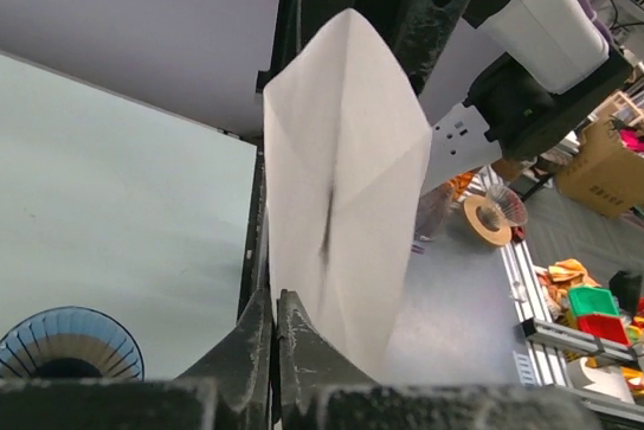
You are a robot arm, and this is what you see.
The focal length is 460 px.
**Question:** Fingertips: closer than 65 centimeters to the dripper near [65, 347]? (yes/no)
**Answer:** Yes.

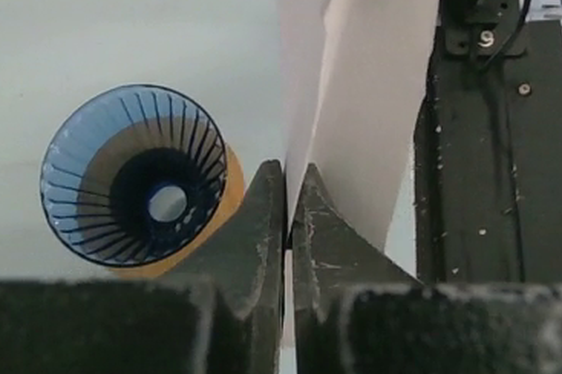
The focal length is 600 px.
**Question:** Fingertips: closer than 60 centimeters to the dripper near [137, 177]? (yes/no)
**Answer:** Yes.

